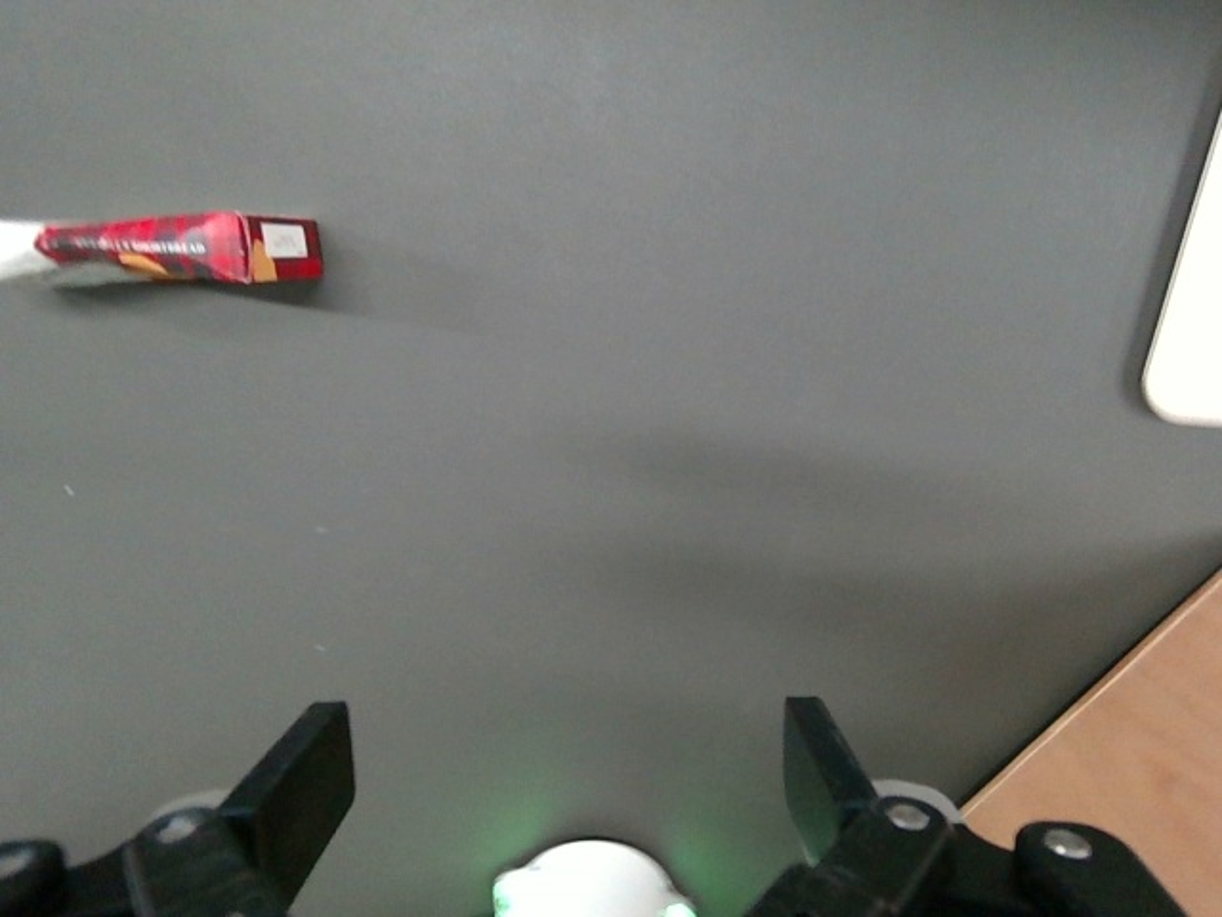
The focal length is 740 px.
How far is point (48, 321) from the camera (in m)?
0.56
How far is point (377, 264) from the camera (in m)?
0.54
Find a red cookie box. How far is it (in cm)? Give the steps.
Location: (178, 249)
Endpoints: (162, 216), (162, 279)
Apparent span = 279 − 216 = 63 px
Real span ≈ 3.7 cm
Distance = focal length × real span / apparent span = 740 × 3.7 / 63 = 43.5 cm
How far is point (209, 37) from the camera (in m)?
0.50
